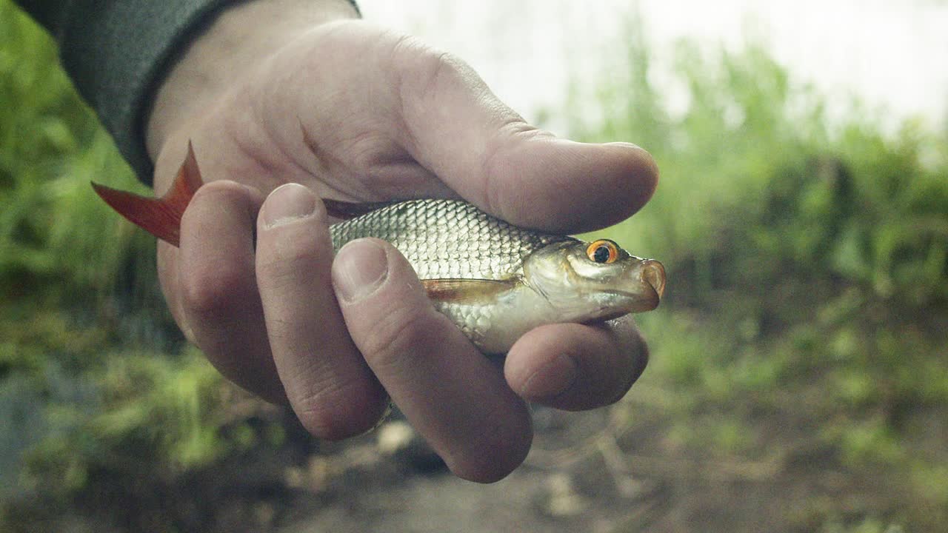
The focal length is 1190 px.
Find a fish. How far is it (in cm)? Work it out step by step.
Location: (462, 258)
Opposite edges: (97, 187), (656, 300)
Size in the image = sqrt((656 - 97)**2 + (300 - 187)**2) = 570 px
Actual size ~ 13.0 cm
Distance from the camera = focal length * actual size / size in the image = 1190 * 13.0 / 570 = 27.1 cm
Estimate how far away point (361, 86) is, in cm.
34.4
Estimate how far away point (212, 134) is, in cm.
39.9
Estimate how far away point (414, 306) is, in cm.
27.3
